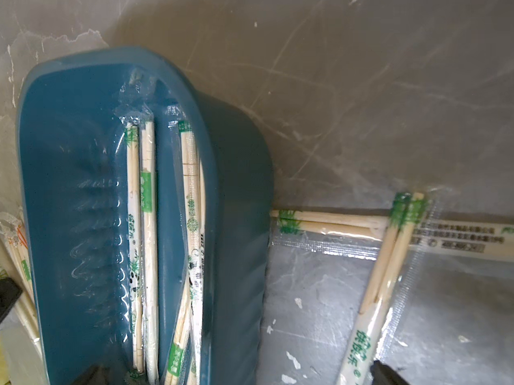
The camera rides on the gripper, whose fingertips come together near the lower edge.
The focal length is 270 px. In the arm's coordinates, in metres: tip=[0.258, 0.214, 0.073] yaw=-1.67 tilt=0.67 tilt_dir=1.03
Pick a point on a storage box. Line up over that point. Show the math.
Storage box: pixel (72, 189)
Spot straight below the gripper: (302, 301)
Error right in the image ~ -0.153 m
Error up in the image ~ 0.052 m
Image right, in the arm's axes = (cos(yaw), sin(yaw)) = (cos(-1.67), sin(-1.67)) = (-0.099, -0.995)
Image up, in the arm's axes = (-sin(yaw), cos(yaw)) = (0.995, -0.099)
Move = error right * image right + error up * image up = -0.153 * (-0.099, -0.995) + 0.052 * (0.995, -0.099) = (0.067, 0.147) m
Target = tip + move = (0.258, 0.214) + (0.067, 0.147) = (0.325, 0.361) m
Length of the move = sqrt(0.067**2 + 0.147**2) = 0.162 m
Lined up before moving (within 0.02 m)? 0.162 >= 0.02, so no
